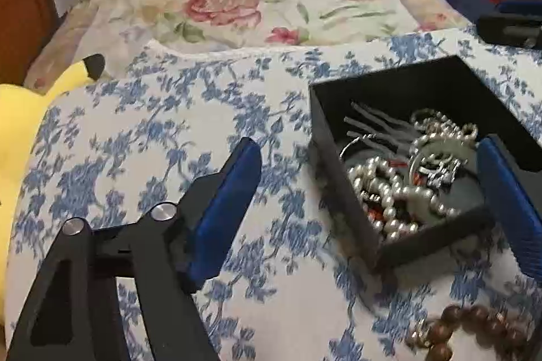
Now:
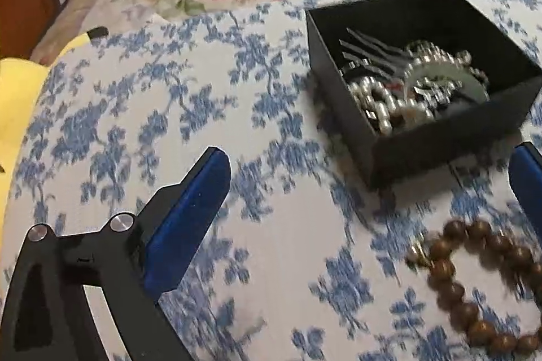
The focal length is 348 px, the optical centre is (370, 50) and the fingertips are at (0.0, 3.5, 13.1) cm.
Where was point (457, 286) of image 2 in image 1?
out of view
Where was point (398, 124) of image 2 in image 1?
[402, 208]
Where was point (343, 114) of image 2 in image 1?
[345, 197]
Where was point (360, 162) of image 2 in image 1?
[362, 242]
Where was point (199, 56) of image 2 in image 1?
[197, 116]
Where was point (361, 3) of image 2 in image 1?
[366, 75]
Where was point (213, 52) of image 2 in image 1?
[211, 112]
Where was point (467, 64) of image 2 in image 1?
[472, 140]
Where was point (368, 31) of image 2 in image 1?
[373, 103]
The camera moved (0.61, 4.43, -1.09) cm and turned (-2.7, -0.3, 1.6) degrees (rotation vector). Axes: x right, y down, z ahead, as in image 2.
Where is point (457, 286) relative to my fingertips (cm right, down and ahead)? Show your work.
Match in image 1: out of view, so can't triangulate
Depth ≈ 14.4 cm
Right of the camera ≈ 4.4 cm
Down from the camera ≈ 12.0 cm
From the fingertips = (right, down, depth) - fingertips = (4.4, 12.0, 14.4) - (0.0, 3.5, 13.1) = (4.4, 8.5, 1.3) cm
Between the fingers? no
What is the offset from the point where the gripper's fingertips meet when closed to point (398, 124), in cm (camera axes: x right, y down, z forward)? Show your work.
Match in image 1: (402, 208)
Lens distortion: too large to triangulate
Depth ≈ 23.1 cm
Right of the camera = (x - centre x) * depth / focal length = (398 - 370) * 23.1 / 348 = 1.9 cm
Down from the camera = (y - centre y) * depth / focal length = (124 - 50) * 23.1 / 348 = 4.9 cm
From the fingertips = (right, down, depth) - fingertips = (1.9, 4.9, 23.1) - (0.0, 3.5, 13.1) = (1.9, 1.4, 10.0) cm
Between the fingers? no
